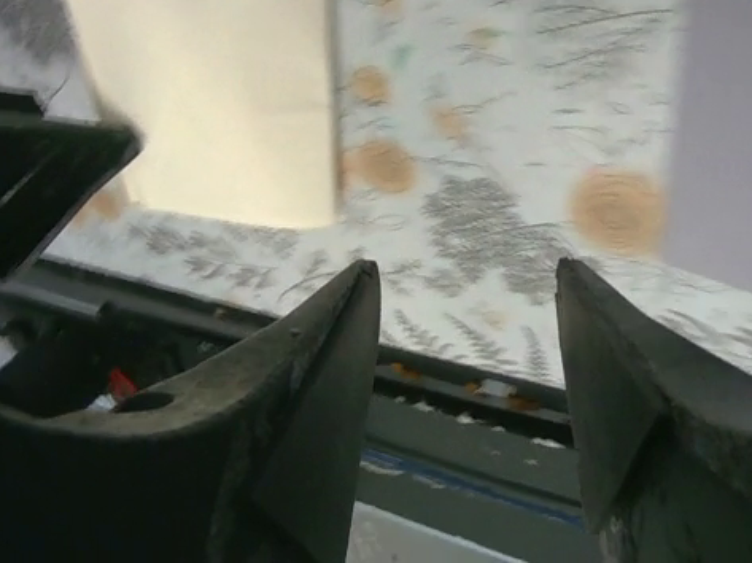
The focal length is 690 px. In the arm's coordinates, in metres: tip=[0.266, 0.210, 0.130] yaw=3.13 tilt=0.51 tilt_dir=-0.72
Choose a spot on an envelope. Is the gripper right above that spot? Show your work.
Envelope: at (199, 15)
Spot straight below the gripper: (604, 70)
Offset right in the picture ≈ -0.167 m
Offset up in the picture ≈ 0.007 m
Picture right, in the arm's axes = (cos(yaw), sin(yaw)) = (cos(3.13), sin(3.13)) = (-1.000, 0.012)
Picture up, in the arm's axes = (-sin(yaw), cos(yaw)) = (-0.012, -1.000)
Move = offset right × picture right + offset up × picture up = -0.167 × (-1.000, 0.012) + 0.007 × (-0.012, -1.000) = (0.167, -0.009) m
Target = tip + move = (0.266, 0.210) + (0.167, -0.009) = (0.433, 0.201) m
Distance to move = √(0.167² + (-0.009)²) = 0.167 m
Lined up (within 0.02 m)? 0.167 ≥ 0.02, so no
